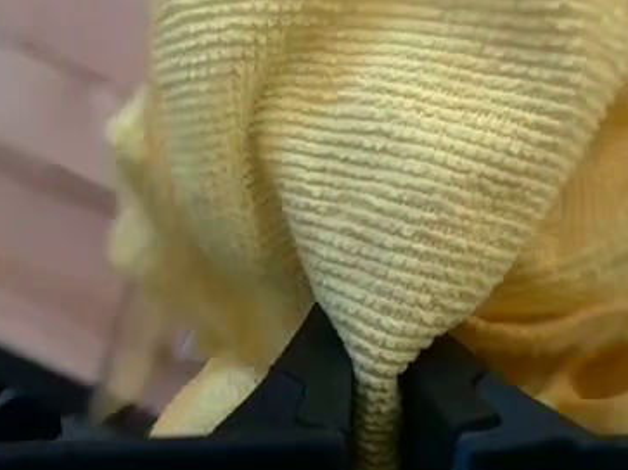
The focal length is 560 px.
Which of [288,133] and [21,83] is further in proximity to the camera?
[21,83]

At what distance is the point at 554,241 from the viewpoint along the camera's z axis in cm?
9.4

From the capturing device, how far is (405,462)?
78 mm

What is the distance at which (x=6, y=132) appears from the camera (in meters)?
0.23

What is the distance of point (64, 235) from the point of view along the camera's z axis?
246mm

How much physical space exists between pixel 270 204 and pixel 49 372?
0.22m

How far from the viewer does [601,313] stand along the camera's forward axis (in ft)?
0.32

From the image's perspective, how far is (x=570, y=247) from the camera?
94mm

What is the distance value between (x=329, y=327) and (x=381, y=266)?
0.052ft

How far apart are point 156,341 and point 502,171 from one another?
0.693 feet

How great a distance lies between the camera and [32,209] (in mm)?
244

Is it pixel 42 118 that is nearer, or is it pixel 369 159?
pixel 369 159

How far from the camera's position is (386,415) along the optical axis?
0.262ft

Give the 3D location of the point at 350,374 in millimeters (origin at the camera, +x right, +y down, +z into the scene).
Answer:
(5, 18, 74)

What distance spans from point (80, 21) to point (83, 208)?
76 mm

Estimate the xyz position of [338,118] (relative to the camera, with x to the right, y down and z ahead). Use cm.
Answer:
(0.4, -1.7, 8.3)

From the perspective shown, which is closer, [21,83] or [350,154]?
[350,154]

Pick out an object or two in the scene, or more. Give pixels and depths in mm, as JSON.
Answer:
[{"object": "yellow towel", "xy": [450, 140], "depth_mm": 77}]
